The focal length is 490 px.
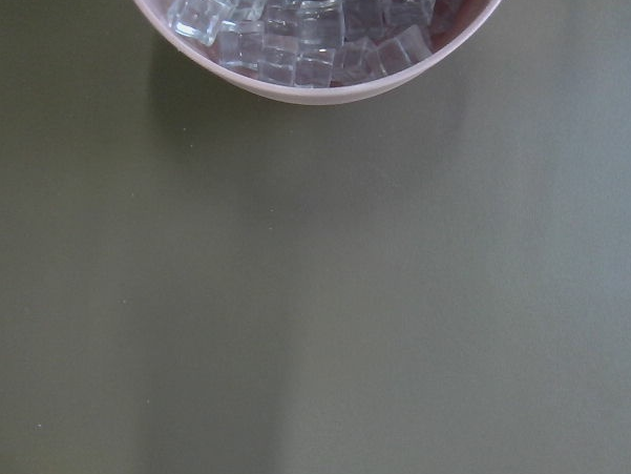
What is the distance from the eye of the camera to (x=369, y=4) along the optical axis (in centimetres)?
25.5

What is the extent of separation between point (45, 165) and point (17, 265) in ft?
0.221

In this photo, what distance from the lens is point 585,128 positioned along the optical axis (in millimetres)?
309

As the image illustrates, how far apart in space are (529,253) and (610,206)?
60mm

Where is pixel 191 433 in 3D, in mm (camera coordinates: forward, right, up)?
(309, -79, -125)

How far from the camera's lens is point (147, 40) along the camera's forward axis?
319 mm

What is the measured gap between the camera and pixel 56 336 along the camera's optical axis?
12.36 inches

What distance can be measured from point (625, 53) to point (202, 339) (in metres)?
0.329

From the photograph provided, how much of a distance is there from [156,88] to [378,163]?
15.2cm

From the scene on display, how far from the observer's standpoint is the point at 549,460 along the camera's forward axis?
0.991ft

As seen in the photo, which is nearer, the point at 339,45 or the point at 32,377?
the point at 339,45

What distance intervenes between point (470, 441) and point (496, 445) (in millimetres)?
16

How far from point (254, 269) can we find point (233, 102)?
0.359 feet

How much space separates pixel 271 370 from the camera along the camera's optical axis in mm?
309

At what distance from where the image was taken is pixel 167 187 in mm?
315

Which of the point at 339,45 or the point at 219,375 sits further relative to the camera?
the point at 219,375

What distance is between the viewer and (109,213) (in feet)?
1.036

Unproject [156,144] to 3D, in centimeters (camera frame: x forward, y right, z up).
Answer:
(31.6, -10.3, 6.0)

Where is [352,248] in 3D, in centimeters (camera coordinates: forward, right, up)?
(31.1, 2.4, -0.7)

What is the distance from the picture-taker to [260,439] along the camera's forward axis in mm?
308
